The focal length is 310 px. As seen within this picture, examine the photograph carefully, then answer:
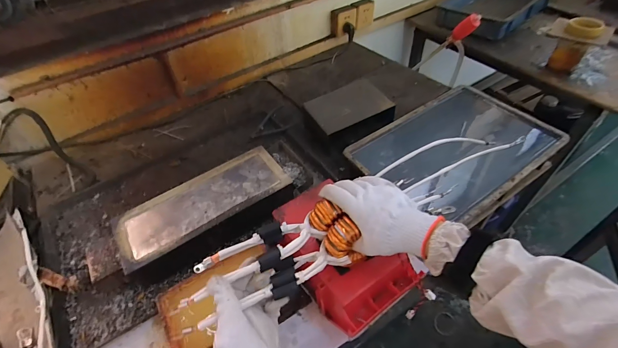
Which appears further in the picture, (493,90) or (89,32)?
(493,90)

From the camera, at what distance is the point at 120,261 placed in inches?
21.69

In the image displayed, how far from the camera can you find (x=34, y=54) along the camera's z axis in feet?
2.476

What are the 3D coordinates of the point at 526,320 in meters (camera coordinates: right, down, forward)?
(0.196, 0.132, 0.279)

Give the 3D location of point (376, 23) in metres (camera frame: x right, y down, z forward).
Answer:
(0.275, -0.610, 1.255)

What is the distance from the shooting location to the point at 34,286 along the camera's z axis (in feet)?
1.901

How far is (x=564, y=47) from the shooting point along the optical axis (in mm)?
997

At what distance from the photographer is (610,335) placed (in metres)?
0.235

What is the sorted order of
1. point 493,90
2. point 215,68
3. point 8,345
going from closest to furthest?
point 8,345
point 215,68
point 493,90

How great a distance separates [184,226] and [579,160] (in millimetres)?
1879

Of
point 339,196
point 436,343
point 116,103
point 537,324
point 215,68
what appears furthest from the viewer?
point 436,343

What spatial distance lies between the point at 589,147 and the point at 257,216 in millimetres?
1793

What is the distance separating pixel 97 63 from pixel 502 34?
1369 millimetres

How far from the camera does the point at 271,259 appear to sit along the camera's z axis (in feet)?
1.458

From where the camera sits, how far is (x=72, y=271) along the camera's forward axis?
63.6 cm

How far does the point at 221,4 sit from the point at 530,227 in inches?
69.14

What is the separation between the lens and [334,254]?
0.422 m

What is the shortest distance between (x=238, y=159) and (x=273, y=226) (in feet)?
0.913

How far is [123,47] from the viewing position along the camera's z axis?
2.772 feet

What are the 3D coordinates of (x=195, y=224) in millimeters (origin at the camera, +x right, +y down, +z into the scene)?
(-216, 95, 586)

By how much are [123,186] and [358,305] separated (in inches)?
25.34

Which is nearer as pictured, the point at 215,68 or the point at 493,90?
the point at 215,68

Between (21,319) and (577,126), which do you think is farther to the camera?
(577,126)
